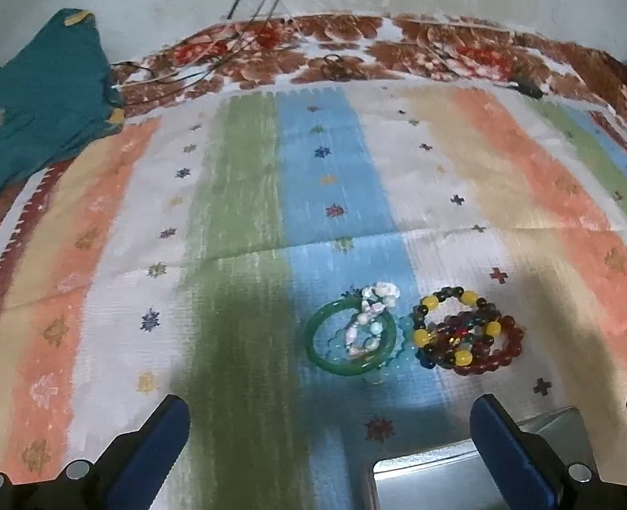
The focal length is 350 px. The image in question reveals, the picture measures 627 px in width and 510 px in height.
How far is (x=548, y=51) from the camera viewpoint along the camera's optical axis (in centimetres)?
69.9

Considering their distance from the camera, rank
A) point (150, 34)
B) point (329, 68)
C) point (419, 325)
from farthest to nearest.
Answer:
point (150, 34), point (329, 68), point (419, 325)

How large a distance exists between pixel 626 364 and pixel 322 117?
1.694 ft

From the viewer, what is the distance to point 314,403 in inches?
9.44

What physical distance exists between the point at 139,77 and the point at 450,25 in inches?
31.60

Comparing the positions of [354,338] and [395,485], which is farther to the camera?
[354,338]

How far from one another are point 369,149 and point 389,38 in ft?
1.593

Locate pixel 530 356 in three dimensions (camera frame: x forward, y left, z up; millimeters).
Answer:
(246, -185, -81)

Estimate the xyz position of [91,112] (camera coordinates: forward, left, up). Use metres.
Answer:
(0.593, 0.475, 0.322)

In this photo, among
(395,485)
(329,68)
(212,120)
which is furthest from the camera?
(329,68)

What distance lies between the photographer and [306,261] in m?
0.330

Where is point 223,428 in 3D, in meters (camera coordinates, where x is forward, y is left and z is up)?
(0.227, 0.069, -0.125)

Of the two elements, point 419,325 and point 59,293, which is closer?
point 419,325

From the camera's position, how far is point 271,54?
2.341 ft

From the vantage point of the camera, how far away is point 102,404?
0.791 feet

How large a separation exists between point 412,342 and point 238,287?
16.1cm

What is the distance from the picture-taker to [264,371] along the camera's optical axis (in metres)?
0.258

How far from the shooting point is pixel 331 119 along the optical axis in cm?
50.6

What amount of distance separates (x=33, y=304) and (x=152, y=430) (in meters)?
0.381

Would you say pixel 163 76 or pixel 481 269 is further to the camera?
pixel 163 76

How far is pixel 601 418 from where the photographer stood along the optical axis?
0.641ft

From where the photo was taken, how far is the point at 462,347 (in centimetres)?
25.0

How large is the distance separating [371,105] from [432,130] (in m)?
0.118
